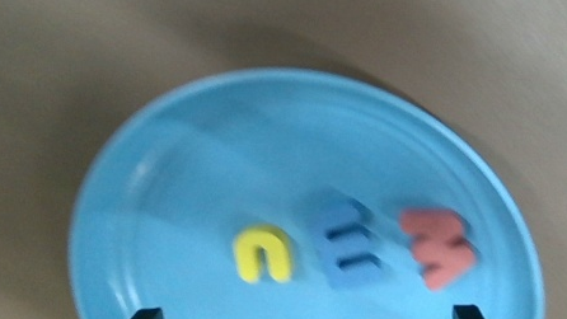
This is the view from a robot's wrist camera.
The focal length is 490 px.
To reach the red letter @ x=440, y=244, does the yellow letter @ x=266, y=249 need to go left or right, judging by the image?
right
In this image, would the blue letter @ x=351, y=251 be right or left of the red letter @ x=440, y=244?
left
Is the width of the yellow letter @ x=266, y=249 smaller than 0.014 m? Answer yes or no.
No
